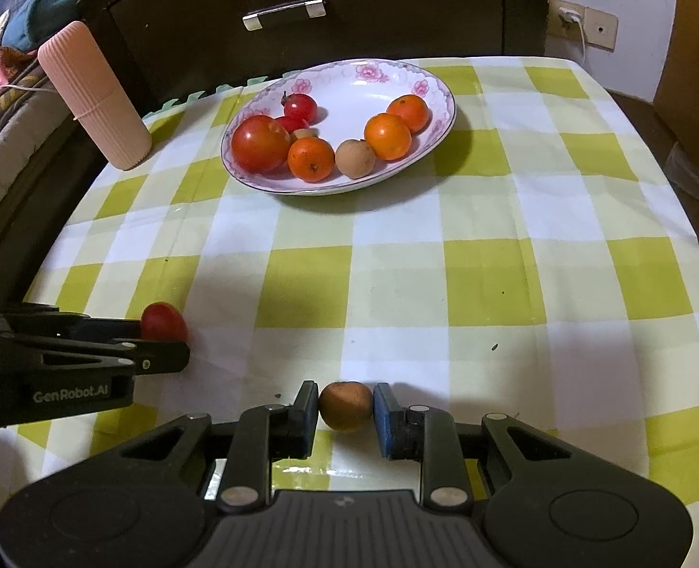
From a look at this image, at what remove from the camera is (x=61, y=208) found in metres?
0.32

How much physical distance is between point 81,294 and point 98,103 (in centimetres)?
19.0

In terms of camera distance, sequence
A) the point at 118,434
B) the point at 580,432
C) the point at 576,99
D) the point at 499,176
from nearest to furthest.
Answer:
1. the point at 580,432
2. the point at 118,434
3. the point at 499,176
4. the point at 576,99

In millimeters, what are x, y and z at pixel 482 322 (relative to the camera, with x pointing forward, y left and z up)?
(181, -71, -20)

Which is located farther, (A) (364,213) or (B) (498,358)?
(A) (364,213)

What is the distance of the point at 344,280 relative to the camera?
212mm

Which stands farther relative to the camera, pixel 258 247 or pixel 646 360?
pixel 258 247

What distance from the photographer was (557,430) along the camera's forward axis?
0.467 ft

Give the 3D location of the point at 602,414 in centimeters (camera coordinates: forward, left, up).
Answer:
(13.9, -13.0, -6.4)

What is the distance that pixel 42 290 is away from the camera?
0.865ft

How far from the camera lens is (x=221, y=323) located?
0.694 feet

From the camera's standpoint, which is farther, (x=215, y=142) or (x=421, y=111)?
(x=215, y=142)

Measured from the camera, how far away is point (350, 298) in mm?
205

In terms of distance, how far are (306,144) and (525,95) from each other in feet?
0.70

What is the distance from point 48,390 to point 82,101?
1.036 ft

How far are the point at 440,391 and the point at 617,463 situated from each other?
105 mm

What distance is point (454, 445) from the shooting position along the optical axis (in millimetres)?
74

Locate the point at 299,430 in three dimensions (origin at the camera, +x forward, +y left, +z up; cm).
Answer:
(9.6, 1.4, -4.2)

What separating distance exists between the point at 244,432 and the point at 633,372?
193 mm

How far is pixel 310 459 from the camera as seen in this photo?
6.31 inches

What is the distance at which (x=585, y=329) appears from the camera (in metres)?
0.16

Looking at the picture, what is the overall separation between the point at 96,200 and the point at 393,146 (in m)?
0.33

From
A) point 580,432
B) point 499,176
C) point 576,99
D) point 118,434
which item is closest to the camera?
point 580,432
